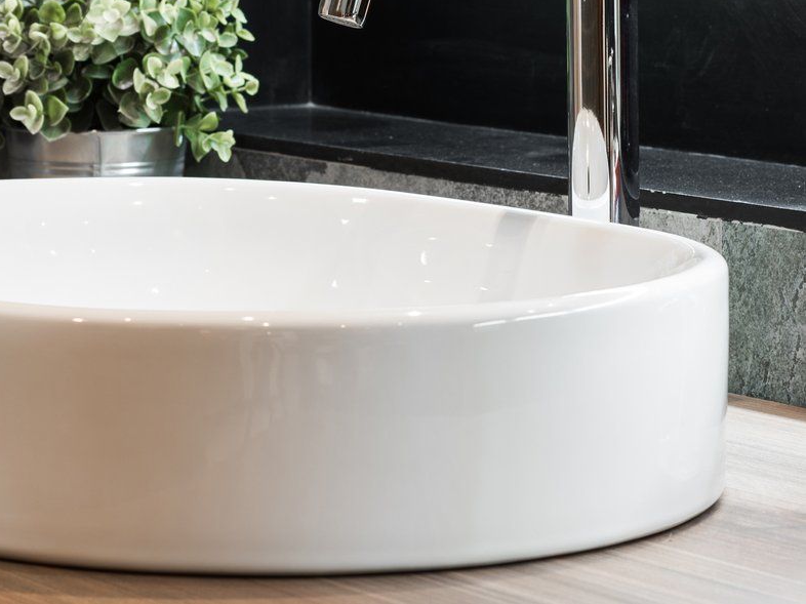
Query: How long is the silver metal planter from one end to the other?
Result: approx. 11 centimeters
